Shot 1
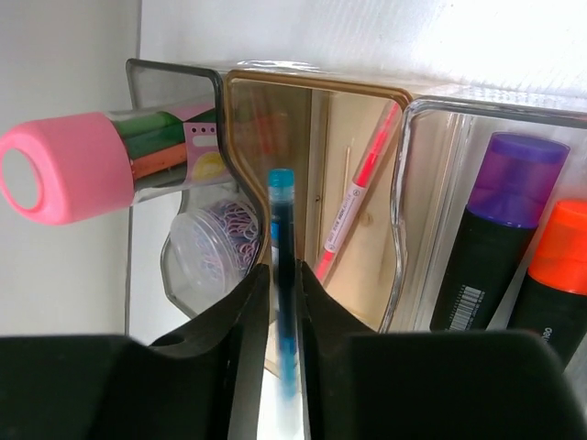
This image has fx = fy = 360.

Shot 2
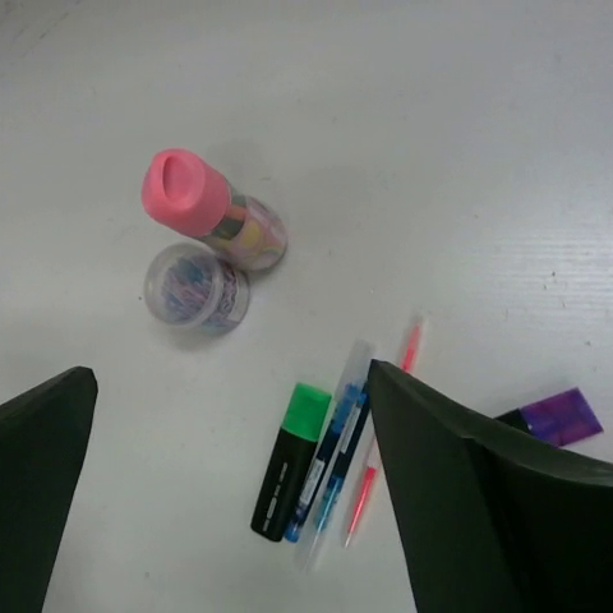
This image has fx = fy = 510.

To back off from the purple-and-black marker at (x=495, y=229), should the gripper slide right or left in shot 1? Left
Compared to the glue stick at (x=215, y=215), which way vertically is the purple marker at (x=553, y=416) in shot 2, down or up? Down
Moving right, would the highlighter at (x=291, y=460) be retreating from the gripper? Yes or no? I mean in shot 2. Yes
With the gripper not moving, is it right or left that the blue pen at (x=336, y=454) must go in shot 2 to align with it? Left
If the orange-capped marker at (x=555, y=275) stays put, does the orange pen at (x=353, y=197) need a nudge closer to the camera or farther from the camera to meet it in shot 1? Closer
